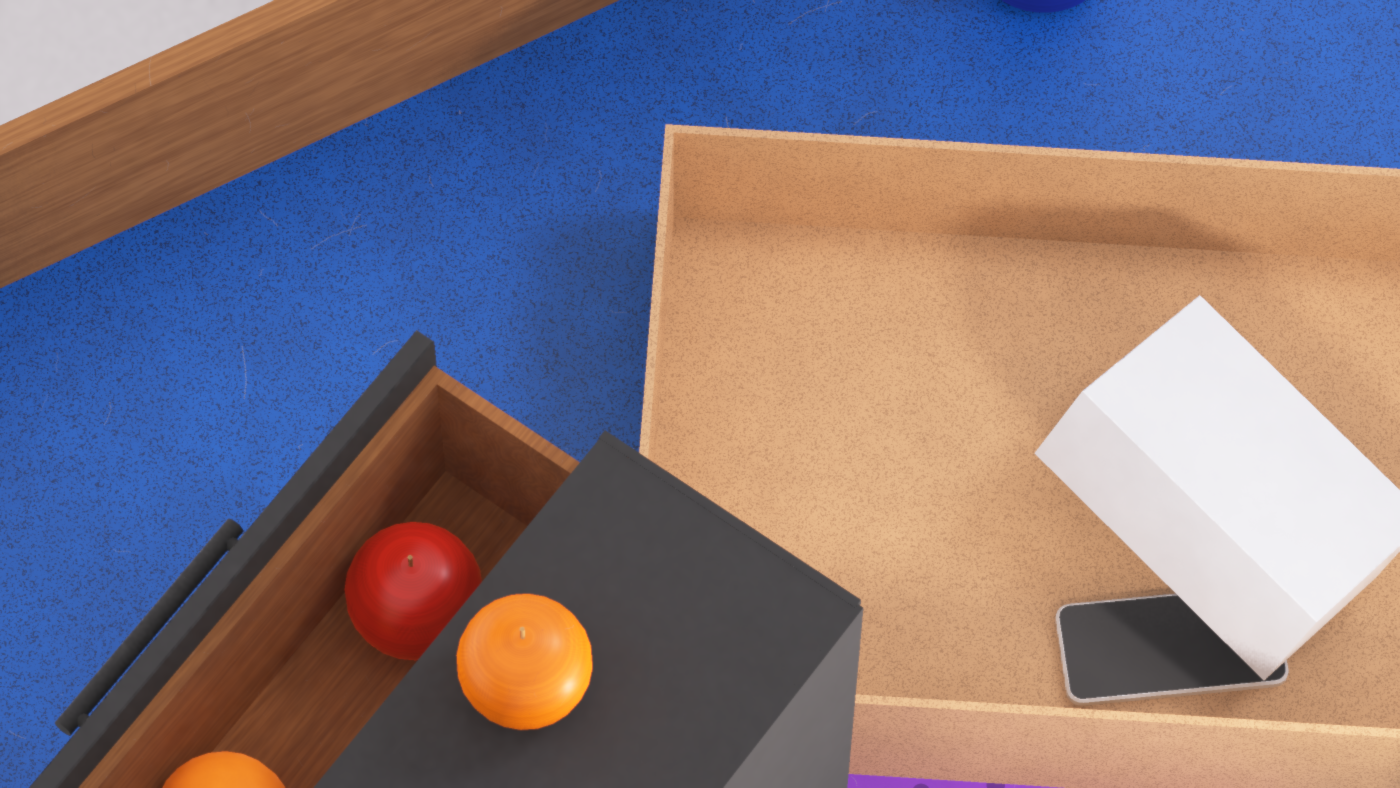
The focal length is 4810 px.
> the depth at the box at pixel (x=1228, y=485)?
[A] 1.92 metres
[B] 3.03 metres
B
> depth of the surface at (x=1267, y=188)
[A] 2.01 metres
[B] 4.97 metres
[C] 3.16 metres
[D] 7.81 metres
C
> Tell me the distance from the viewpoint to the phone at pixel (x=1147, y=652).
[A] 3.10 metres
[B] 5.35 metres
A
> Tell me the distance from the viewpoint to the surface at (x=770, y=255).
[A] 6.17 metres
[B] 3.24 metres
B
